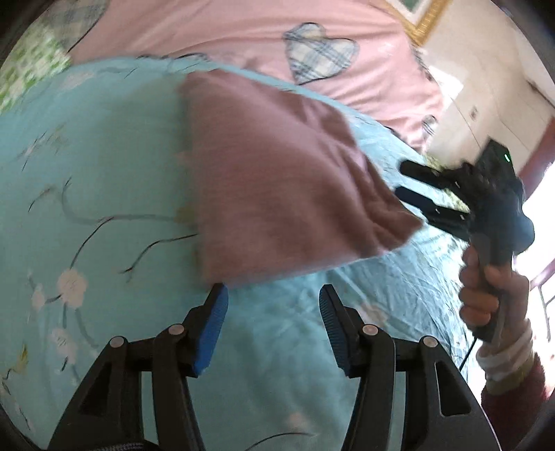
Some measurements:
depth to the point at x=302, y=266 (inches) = 5.6
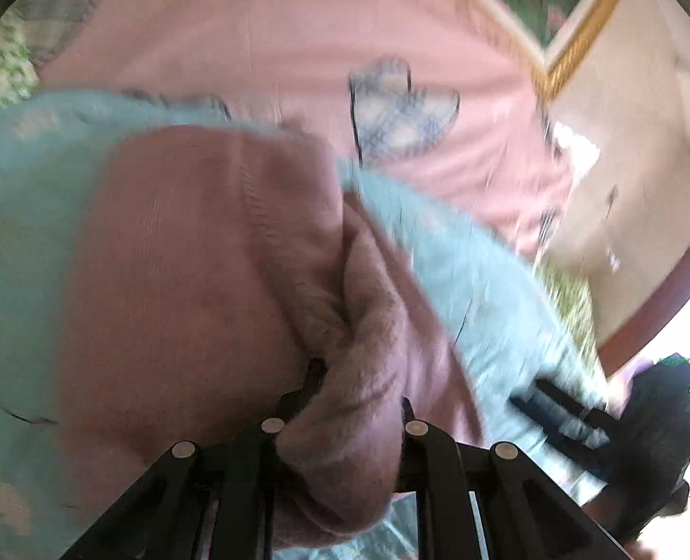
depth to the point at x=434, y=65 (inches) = 14.2
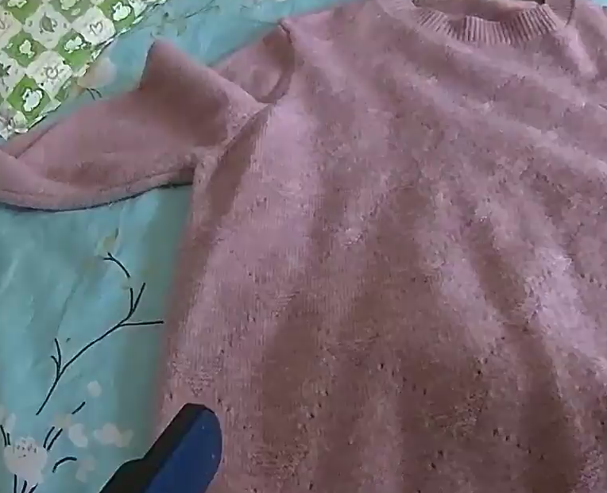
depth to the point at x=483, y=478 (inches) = 6.0
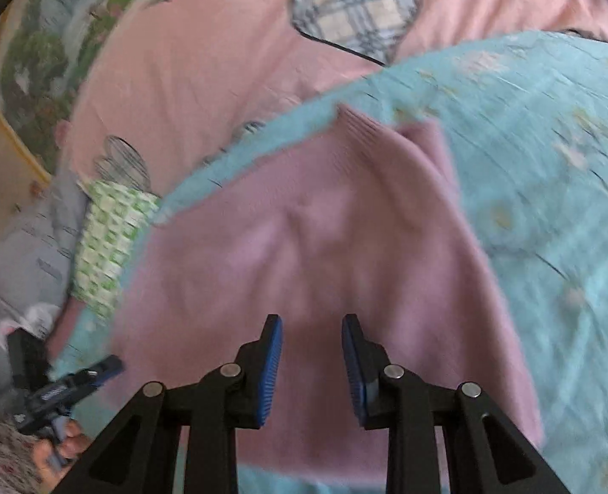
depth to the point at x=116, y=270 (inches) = 20.5
